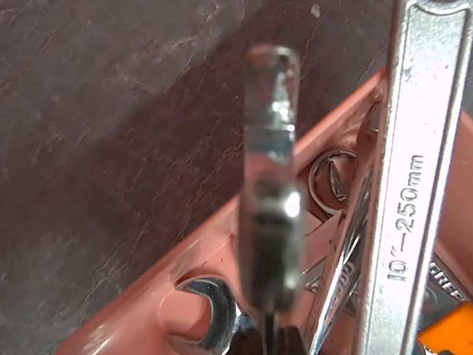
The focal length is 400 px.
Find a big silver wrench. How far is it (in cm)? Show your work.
Location: (434, 21)
Edges: (373, 195), (441, 205)
Apparent size = √((441 - 373)² + (205 - 195)²) = 69 px
Real size ≈ 2.3 cm
Distance = focal length · real size / apparent size = 400 · 2.3 / 69 = 13.3 cm
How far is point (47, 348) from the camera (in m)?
0.20
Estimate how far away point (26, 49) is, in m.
0.23
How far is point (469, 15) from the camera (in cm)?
12.7
